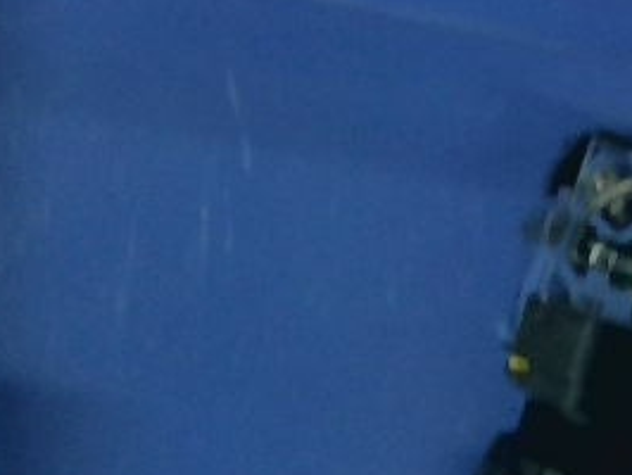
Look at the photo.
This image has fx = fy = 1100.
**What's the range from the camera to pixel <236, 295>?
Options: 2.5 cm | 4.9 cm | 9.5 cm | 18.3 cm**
18.3 cm

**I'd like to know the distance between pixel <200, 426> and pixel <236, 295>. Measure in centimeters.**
2.2 cm

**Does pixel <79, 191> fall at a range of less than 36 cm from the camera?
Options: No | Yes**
Yes

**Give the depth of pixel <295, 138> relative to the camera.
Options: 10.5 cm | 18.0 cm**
18.0 cm

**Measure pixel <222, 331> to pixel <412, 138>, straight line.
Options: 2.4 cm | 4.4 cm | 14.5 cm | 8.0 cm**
4.4 cm

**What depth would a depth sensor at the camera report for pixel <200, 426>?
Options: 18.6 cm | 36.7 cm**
18.6 cm

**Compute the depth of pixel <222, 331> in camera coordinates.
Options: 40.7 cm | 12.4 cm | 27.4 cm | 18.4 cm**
18.4 cm

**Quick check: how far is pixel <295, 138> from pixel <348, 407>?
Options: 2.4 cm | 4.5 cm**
4.5 cm

